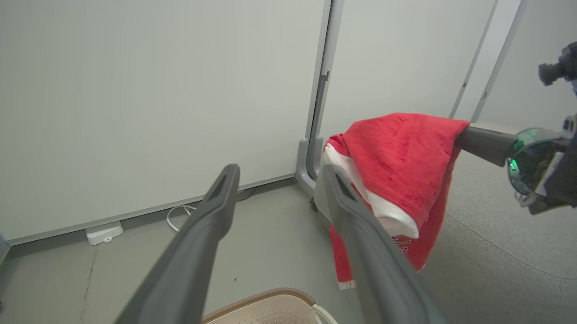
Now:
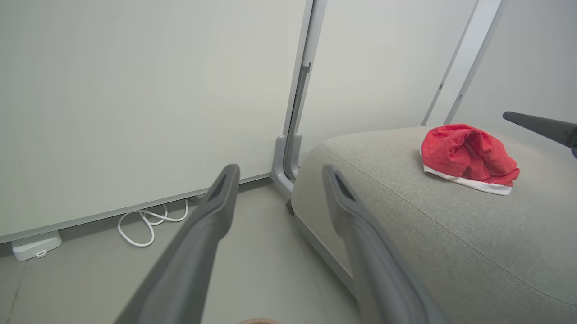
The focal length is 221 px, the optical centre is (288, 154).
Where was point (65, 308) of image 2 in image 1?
[128, 282]
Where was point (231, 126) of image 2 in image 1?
[259, 131]
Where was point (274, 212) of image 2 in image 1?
[298, 208]
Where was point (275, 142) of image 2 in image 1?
[298, 145]
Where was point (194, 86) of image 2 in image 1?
[228, 99]
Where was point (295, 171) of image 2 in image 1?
[318, 171]
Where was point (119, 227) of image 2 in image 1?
[168, 219]
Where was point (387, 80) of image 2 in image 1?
[406, 82]
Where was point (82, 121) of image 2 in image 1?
[142, 130]
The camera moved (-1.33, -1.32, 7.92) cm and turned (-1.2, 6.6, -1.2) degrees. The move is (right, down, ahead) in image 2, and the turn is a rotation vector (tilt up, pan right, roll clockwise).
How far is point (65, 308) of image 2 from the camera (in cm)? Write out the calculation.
Same point in image 1: (128, 282)
Lens distortion: too large to triangulate
Estimated depth: about 42.8 cm
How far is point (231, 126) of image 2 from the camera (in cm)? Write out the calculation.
Same point in image 1: (259, 131)
Lens distortion: small
Without the rotation = (259, 131) rotated by (1.2, -6.6, 1.2) degrees = (233, 125)
Shift in x = 233 - 231 = 2 px, too small to triangulate
Estimated depth: about 68.0 cm
